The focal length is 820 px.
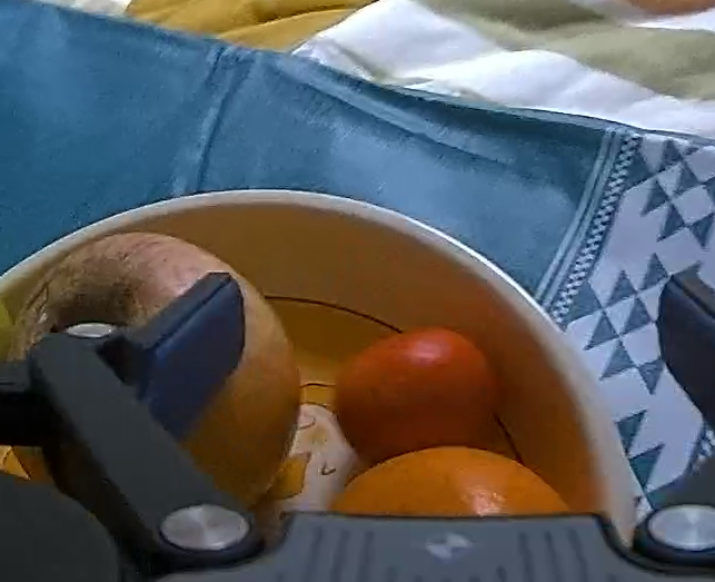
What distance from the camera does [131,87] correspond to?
0.340 metres

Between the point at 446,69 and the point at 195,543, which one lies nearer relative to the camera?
the point at 195,543

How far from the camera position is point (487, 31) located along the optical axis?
24.42 inches

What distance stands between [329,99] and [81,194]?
104 mm

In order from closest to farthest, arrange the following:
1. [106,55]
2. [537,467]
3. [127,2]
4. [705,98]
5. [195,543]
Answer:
[195,543] → [537,467] → [106,55] → [705,98] → [127,2]

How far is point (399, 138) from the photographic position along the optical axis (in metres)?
0.293

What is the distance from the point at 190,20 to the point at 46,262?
1.737ft

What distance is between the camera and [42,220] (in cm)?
30.4

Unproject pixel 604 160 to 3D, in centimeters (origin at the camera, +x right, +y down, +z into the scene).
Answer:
(8.1, -4.1, 26.1)

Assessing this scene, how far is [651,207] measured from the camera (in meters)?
0.247

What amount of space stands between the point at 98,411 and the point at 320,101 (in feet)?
0.800

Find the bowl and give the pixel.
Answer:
[523, 297]

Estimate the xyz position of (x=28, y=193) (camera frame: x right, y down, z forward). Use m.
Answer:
(-0.132, -0.034, 0.314)

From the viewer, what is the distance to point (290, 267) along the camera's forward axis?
9.52 inches

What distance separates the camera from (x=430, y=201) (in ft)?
0.901

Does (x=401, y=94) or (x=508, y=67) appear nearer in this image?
(x=401, y=94)

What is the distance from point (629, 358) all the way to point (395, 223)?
0.076 m

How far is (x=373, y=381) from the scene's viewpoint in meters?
0.195
